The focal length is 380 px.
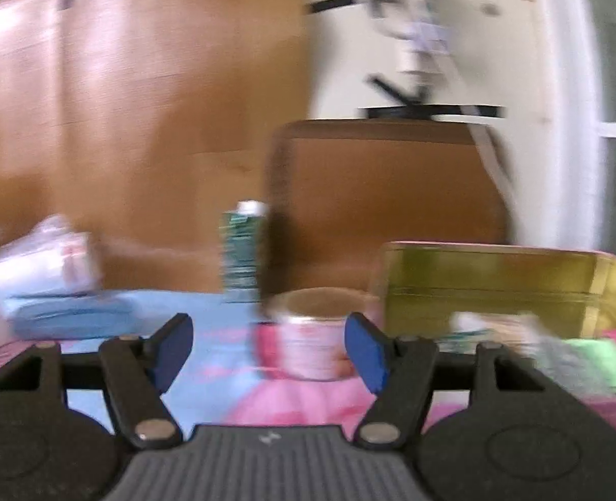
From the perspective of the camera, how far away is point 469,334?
26.6cm

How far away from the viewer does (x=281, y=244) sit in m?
0.520

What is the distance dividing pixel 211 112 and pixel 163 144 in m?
0.085

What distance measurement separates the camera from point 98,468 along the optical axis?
0.044 metres

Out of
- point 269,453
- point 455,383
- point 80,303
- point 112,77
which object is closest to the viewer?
point 269,453

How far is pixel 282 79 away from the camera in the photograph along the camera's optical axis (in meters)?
0.477

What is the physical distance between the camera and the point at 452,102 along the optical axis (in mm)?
502

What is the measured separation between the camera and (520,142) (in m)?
0.519

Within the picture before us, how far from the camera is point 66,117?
48.7 cm

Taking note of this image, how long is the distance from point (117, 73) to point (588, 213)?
765 millimetres

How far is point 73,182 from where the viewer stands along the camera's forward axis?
0.513 metres

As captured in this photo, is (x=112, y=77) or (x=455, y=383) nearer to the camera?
(x=455, y=383)

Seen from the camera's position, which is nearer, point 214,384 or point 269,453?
point 269,453

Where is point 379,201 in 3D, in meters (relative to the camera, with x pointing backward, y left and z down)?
(-0.502, -0.097, -0.065)

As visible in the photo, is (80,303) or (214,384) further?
(80,303)

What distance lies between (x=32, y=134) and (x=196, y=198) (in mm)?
321

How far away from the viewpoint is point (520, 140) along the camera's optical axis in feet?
1.702

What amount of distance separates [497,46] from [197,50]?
46.1cm

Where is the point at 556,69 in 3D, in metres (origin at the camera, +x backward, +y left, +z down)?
(-0.466, -0.413, -0.281)

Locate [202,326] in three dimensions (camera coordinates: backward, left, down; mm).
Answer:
(-388, 111, 82)

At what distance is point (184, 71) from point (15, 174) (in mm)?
361

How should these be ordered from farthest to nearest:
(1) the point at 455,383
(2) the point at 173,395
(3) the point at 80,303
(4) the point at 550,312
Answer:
(4) the point at 550,312, (3) the point at 80,303, (2) the point at 173,395, (1) the point at 455,383

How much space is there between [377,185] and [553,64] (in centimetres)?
37.9
